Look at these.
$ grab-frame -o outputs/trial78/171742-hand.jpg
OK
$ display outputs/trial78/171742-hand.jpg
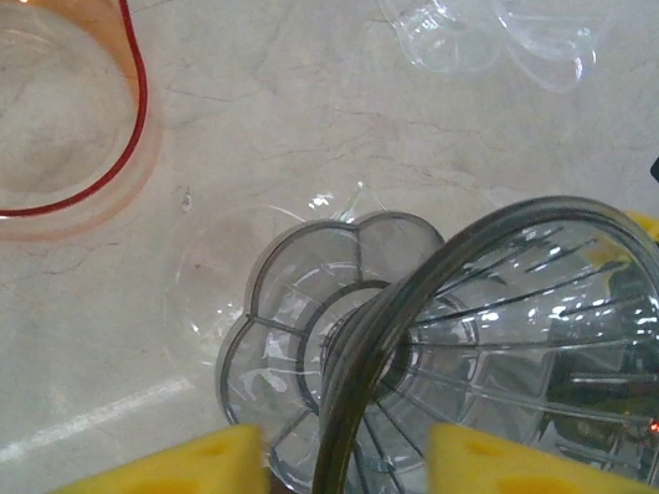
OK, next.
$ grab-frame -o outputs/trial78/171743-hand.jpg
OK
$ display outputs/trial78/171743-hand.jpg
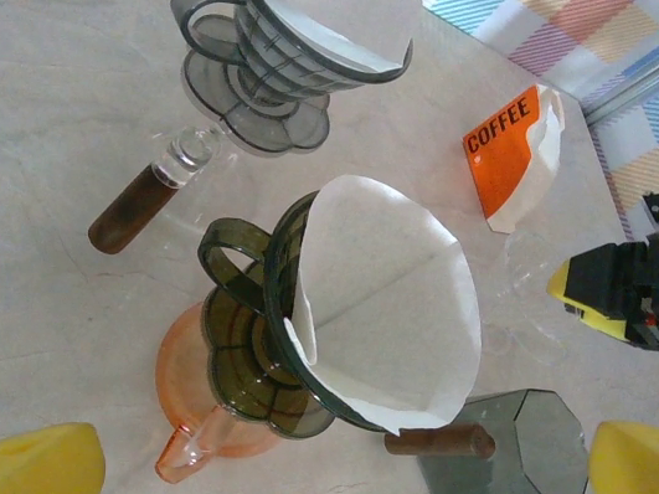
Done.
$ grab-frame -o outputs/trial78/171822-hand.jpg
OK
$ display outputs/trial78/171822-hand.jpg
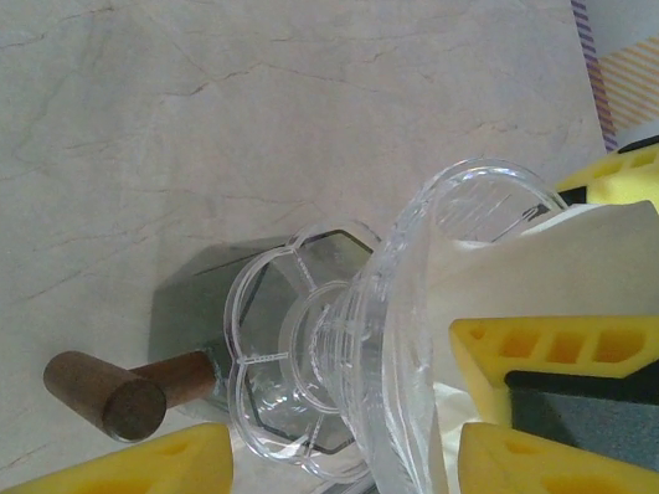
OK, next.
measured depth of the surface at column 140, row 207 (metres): 0.242
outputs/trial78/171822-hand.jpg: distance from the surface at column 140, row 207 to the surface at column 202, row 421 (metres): 0.112
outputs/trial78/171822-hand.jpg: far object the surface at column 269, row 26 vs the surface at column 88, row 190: surface at column 269, row 26
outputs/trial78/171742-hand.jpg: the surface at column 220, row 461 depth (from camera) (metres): 0.073
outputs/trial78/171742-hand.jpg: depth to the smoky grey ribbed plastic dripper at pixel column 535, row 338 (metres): 0.138
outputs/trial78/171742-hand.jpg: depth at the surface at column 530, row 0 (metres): 0.325
